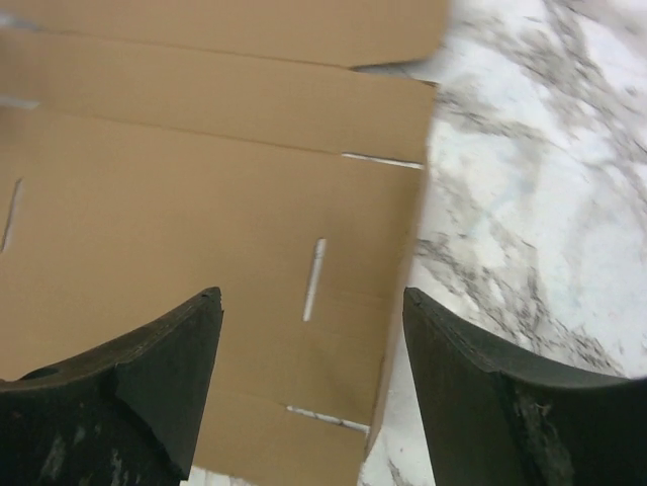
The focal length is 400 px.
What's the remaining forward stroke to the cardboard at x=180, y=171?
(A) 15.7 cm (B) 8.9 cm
(A) 15.7 cm
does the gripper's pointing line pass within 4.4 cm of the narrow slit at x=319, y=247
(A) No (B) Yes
(A) No
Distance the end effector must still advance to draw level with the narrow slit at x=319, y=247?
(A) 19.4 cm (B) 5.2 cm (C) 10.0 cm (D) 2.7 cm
(C) 10.0 cm
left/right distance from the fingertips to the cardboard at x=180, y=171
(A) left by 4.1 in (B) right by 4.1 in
(A) left by 4.1 in
